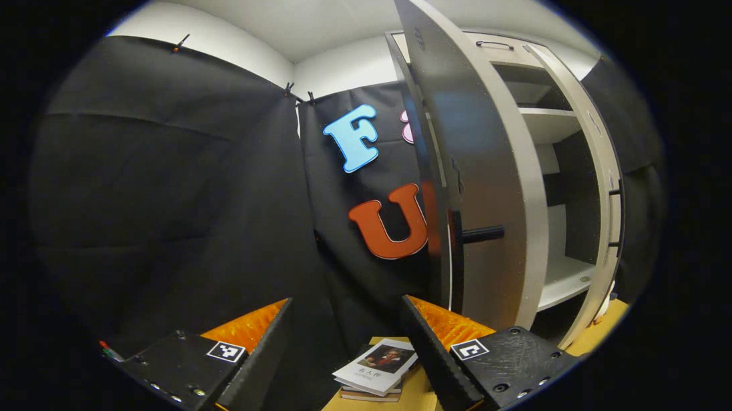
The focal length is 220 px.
what depth is the spot at (250, 226) at
No need to be exact.
67 cm

what depth is the spot at (370, 288) at
No need to be exact.
97 cm

what depth is the spot at (444, 267) at
No need to be exact.
33 cm

what depth is the spot at (403, 133) at
No need to be exact.
91 cm

what depth is the spot at (215, 295) at
No need to be exact.
48 cm

